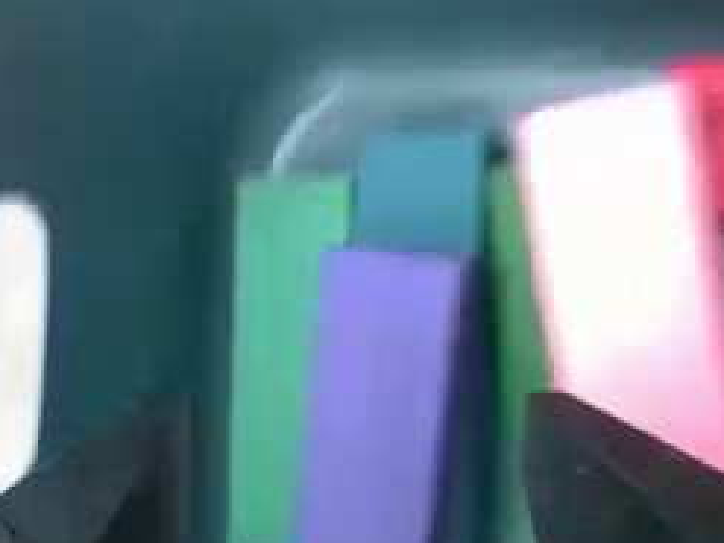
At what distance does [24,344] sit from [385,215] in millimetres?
64

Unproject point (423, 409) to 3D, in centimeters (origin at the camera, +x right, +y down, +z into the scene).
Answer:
(0.9, 2.1, 14.5)

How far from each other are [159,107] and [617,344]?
0.084 metres

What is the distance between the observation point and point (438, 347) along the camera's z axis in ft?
0.474

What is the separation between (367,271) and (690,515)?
8.0 centimetres

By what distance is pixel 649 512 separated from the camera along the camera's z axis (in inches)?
3.01

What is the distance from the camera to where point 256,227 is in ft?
0.577

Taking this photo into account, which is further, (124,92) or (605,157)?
(124,92)

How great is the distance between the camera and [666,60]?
158mm

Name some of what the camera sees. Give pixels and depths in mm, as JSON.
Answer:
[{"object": "purple wooden bar", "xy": [379, 468], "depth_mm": 147}]

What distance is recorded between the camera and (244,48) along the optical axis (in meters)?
0.169

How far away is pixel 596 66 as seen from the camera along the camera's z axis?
0.531ft

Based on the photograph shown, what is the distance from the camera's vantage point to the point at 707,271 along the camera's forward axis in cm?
12.8

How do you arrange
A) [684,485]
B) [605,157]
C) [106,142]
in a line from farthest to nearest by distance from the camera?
1. [106,142]
2. [605,157]
3. [684,485]

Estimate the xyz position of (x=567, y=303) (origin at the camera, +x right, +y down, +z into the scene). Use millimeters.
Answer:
(28, 4, 134)

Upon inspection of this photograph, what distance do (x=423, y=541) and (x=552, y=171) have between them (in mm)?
58

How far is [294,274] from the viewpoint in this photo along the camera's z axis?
172mm

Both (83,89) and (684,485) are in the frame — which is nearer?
(684,485)
